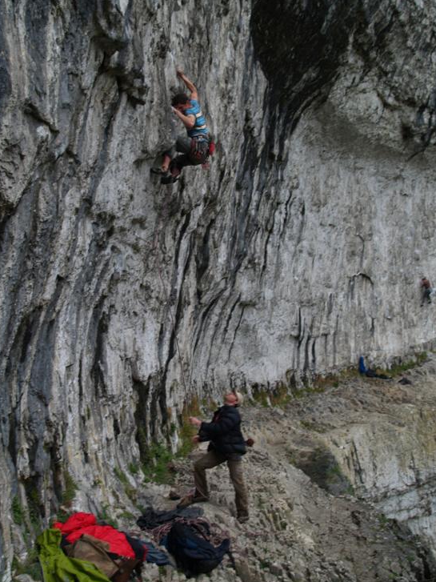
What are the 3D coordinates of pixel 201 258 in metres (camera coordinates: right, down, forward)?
(-0.35, -0.67, 12.82)

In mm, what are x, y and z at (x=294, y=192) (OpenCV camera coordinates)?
(2154, -2759, 17287)

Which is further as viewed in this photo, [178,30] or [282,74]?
[282,74]

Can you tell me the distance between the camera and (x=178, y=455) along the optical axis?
10953 mm

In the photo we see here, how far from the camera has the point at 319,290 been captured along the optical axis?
1910 cm

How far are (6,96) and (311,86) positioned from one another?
1162 centimetres

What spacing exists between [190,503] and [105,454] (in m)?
1.36

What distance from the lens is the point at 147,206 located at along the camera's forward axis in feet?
30.8

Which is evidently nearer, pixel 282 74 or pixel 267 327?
pixel 282 74

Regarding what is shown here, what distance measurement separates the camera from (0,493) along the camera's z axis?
5.57 meters

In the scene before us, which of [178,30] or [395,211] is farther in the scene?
[395,211]

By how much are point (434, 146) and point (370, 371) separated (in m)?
7.87

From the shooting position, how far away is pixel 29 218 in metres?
6.02

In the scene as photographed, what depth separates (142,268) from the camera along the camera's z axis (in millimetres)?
9963

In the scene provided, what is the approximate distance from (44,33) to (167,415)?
24.5 feet

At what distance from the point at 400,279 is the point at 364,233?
3011 millimetres

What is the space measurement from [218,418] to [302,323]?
11.0 m

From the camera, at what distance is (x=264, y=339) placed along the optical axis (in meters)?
17.0

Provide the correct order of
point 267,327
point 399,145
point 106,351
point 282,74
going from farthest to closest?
point 399,145 → point 267,327 → point 282,74 → point 106,351

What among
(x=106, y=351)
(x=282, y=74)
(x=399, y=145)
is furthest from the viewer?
(x=399, y=145)

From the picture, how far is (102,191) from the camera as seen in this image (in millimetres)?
7822

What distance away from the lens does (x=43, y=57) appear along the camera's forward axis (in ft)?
18.4

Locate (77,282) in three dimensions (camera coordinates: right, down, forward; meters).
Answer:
(-1.78, -0.10, 7.79)
